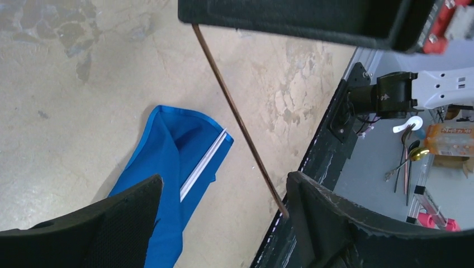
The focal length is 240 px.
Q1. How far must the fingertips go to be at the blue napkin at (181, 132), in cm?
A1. 18.4 centimetres

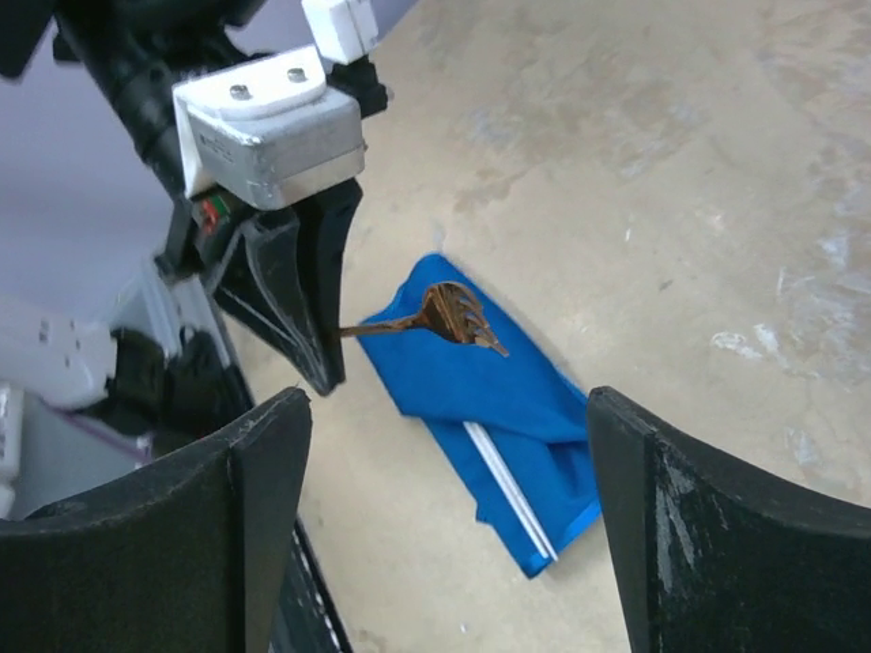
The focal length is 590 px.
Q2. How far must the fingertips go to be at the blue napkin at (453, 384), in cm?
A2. 31.1 centimetres

